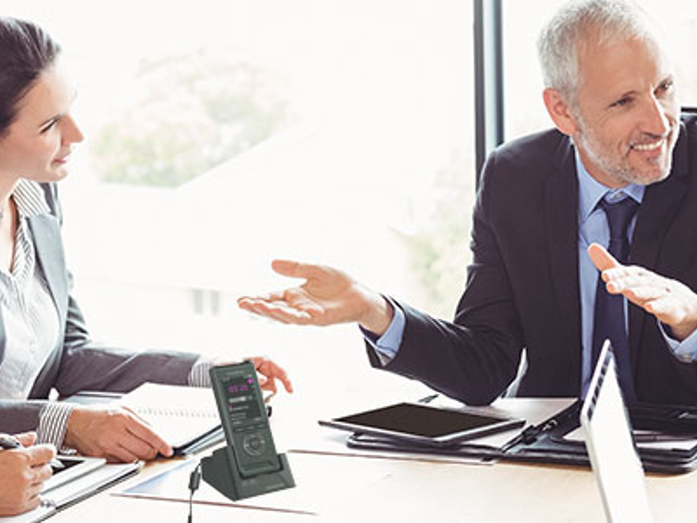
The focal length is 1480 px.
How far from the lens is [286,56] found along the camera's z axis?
4035mm

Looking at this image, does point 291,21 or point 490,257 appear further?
point 291,21

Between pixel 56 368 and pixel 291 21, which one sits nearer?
pixel 56 368

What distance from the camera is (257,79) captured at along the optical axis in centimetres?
415

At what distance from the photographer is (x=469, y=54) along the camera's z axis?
3.40 metres

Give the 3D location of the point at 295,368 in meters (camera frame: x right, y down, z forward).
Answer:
(-0.15, 0.31, 4.36)

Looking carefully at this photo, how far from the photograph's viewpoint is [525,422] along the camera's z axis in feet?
6.70

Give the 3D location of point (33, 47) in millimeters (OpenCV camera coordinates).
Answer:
(-503, -342, 2415)

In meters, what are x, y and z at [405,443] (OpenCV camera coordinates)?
(0.08, 0.24, 1.97)

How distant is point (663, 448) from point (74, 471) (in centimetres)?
73

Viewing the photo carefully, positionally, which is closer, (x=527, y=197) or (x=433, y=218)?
(x=527, y=197)

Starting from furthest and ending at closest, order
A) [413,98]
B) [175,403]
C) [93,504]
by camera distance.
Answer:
[413,98] > [175,403] > [93,504]

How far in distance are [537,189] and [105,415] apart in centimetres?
85

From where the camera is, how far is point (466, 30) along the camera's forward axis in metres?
3.45

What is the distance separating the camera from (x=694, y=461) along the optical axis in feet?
5.99

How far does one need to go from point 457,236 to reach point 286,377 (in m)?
1.99

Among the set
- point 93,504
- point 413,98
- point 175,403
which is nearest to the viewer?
point 93,504

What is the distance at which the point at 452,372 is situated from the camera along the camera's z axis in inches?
88.6

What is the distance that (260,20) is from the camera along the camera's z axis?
396cm

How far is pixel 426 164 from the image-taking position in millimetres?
3958

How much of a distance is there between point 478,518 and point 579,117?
36.1 inches

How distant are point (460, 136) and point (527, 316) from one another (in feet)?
4.43

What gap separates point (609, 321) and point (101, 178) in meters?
2.34
